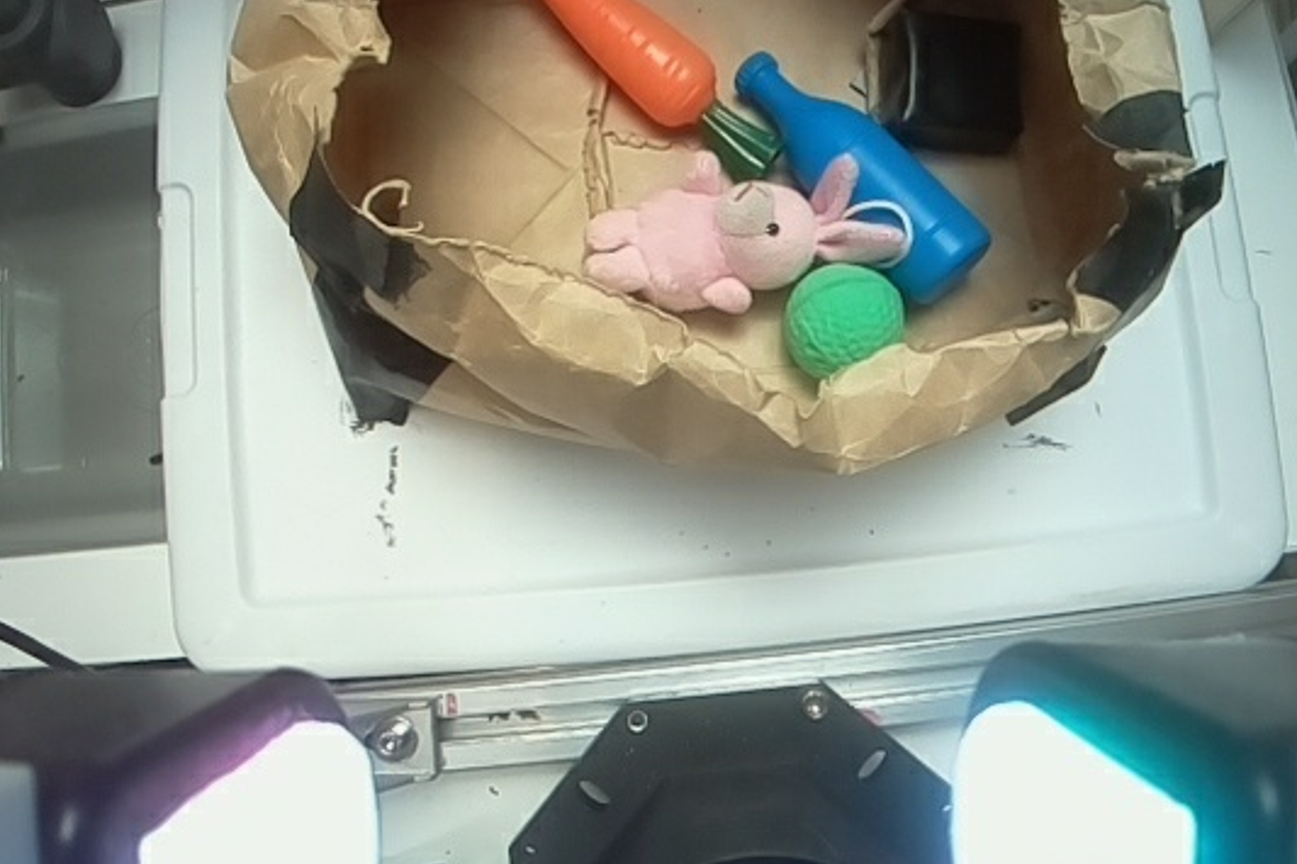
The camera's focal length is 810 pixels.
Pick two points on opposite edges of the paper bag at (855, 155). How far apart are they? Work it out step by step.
True size ≈ 22.8 cm
Edges: (249, 155), (1186, 155)
Size in pixels = 1186 − 249 = 937 px
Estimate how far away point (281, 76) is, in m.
0.198
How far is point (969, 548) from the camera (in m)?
0.278
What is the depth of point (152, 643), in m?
0.296
